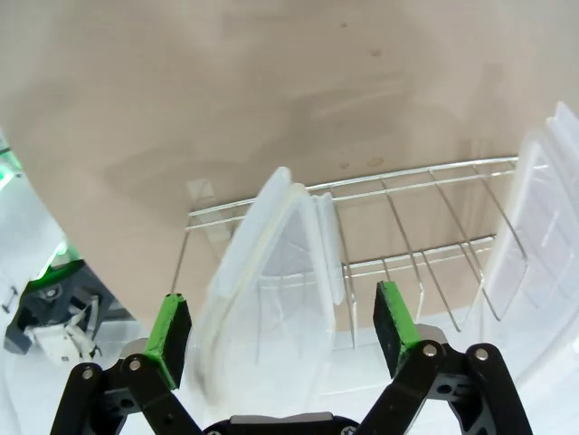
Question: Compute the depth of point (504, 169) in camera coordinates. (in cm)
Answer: I'd estimate 22.4cm.

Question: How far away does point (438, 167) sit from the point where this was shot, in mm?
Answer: Somewhere near 228mm.

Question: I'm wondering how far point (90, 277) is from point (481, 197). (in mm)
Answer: Estimated: 2138mm.

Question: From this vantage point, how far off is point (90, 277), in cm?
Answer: I'd say 178.5cm.

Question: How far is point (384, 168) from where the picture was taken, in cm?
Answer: Its depth is about 23.1cm.

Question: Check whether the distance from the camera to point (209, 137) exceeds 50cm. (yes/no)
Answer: No

